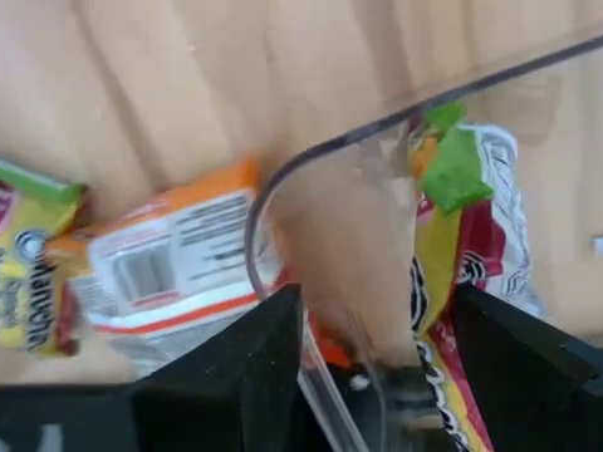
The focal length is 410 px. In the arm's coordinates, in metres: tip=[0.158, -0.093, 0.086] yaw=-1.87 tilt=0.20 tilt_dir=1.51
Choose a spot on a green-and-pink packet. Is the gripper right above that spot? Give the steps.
Green-and-pink packet: at (466, 251)
Going straight down, the gripper lands at: (405, 186)
Offset right in the image ≈ 0.020 m
Offset up in the image ≈ 0.013 m, after correcting for the viewing angle (in raw pixels, the point is below the landing spot)
Image right, in the arm's axes = (cos(yaw), sin(yaw)) = (cos(-1.87), sin(-1.87)) = (-0.295, -0.956)
Image up, in the arm's axes = (-sin(yaw), cos(yaw)) = (0.956, -0.295)
Move = offset right * image right + offset up * image up = 0.020 * (-0.295, -0.956) + 0.013 * (0.956, -0.295) = (0.007, -0.023) m
Goal = tip + move = (0.158, -0.093) + (0.007, -0.023) = (0.165, -0.116) m
Length of the move = sqrt(0.007^2 + (-0.023)^2) = 0.024 m
Lined up (within 0.02 m)? 0.024 >= 0.02, so no
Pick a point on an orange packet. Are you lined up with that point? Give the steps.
Orange packet: at (171, 270)
Going straight down, the gripper lands at: (405, 186)
Offset right in the image ≈ -0.111 m
Offset up in the image ≈ -0.040 m
Image right, in the arm's axes = (cos(yaw), sin(yaw)) = (cos(-1.87), sin(-1.87)) = (-0.295, -0.956)
Image up, in the arm's axes = (-sin(yaw), cos(yaw)) = (0.956, -0.295)
Move = offset right * image right + offset up * image up = -0.111 * (-0.295, -0.956) + (-0.040) * (0.956, -0.295) = (-0.005, 0.118) m
Goal = tip + move = (0.158, -0.093) + (-0.005, 0.118) = (0.153, 0.025) m
Length of the move = sqrt((-0.005)^2 + 0.118^2) = 0.118 m
Lined up (within 0.02 m)? 0.118 >= 0.02, so no
